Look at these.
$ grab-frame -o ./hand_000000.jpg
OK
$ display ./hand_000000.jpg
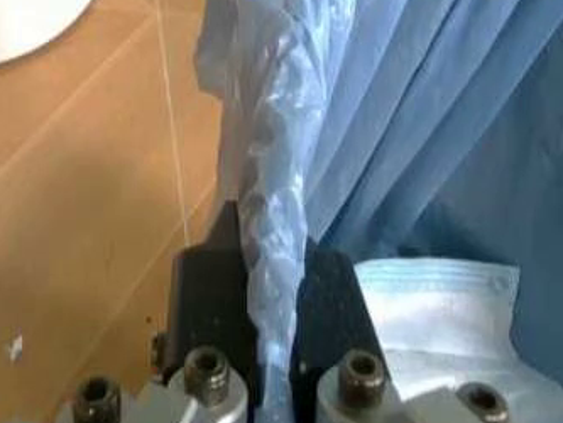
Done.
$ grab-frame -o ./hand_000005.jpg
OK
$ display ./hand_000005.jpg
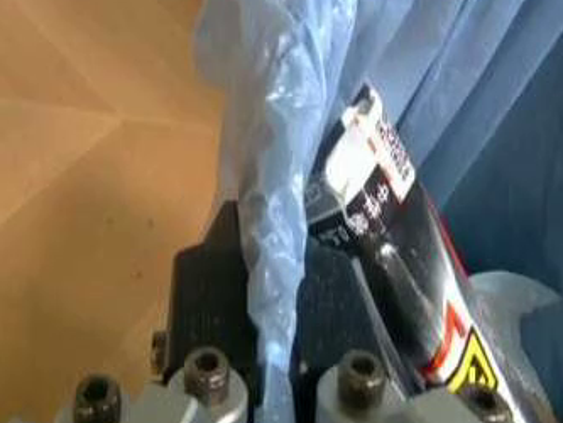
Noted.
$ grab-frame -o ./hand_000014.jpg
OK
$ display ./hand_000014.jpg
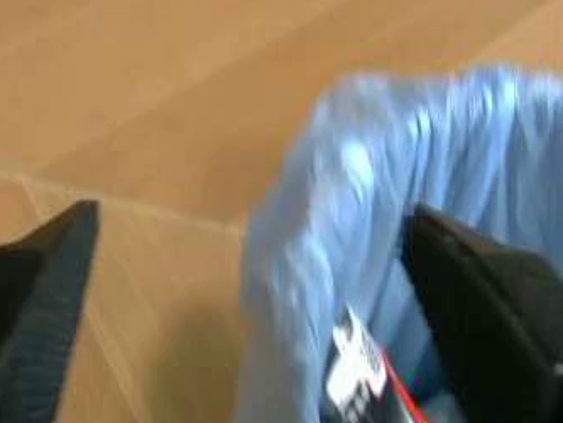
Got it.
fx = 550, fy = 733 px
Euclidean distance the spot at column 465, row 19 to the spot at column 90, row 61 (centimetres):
42
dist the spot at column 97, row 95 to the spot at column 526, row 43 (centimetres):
47
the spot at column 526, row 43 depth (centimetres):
64
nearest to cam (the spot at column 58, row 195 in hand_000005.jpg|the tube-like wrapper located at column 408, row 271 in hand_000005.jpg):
tube-like wrapper located at column 408, row 271 in hand_000005.jpg
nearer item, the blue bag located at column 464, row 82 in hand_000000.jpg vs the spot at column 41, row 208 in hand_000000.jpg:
blue bag located at column 464, row 82 in hand_000000.jpg
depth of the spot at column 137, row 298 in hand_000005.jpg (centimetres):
48
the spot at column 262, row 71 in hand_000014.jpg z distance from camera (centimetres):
57
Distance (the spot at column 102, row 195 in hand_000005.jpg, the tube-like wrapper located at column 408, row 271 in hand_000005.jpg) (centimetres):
42
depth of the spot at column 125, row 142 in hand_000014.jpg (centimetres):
50
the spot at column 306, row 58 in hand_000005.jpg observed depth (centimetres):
11
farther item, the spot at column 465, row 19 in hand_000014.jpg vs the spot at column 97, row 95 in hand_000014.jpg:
spot at column 465, row 19 in hand_000014.jpg
